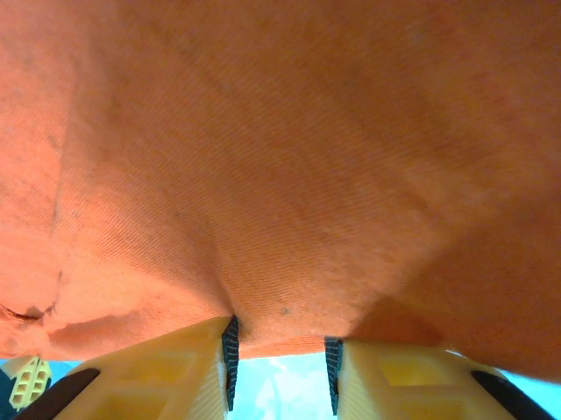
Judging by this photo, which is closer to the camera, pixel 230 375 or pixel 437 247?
pixel 437 247

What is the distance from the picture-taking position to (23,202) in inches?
4.02

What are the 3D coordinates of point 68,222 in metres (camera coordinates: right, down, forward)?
(-0.059, 0.004, 0.096)

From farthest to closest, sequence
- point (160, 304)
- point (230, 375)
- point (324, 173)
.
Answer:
1. point (160, 304)
2. point (230, 375)
3. point (324, 173)

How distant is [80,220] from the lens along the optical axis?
9.2cm

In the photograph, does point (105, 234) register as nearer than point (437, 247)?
No

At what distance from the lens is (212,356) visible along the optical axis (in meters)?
0.07

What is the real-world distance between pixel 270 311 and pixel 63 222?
64 mm

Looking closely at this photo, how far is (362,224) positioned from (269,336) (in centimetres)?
4.8

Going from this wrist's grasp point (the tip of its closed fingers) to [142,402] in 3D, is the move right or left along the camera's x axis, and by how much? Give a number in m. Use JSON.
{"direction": "left", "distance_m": 0.025}

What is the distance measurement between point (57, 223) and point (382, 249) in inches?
3.60

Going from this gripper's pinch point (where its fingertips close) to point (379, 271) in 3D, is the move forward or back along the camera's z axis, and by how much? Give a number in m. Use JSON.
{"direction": "back", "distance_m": 0.027}

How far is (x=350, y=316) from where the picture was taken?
0.251 feet

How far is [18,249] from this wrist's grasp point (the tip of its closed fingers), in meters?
0.11

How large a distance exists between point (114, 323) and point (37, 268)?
4.1cm

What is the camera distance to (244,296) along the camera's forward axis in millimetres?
86

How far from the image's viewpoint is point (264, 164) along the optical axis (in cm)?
6.4

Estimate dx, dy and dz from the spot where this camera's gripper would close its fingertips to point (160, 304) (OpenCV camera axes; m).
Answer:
(-0.041, -0.002, 0.020)

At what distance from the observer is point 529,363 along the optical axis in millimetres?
65

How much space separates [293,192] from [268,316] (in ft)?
0.12

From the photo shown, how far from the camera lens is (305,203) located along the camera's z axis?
0.07 metres

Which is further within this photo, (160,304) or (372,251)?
(160,304)

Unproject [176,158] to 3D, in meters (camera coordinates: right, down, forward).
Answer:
(-0.021, -0.010, 0.070)

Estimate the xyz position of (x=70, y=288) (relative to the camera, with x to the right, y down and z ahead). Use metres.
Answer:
(-0.081, 0.031, 0.133)

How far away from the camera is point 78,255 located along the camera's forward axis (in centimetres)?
10.7

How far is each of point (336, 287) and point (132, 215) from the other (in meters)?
0.05

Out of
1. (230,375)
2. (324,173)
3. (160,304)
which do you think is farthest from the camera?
(160,304)
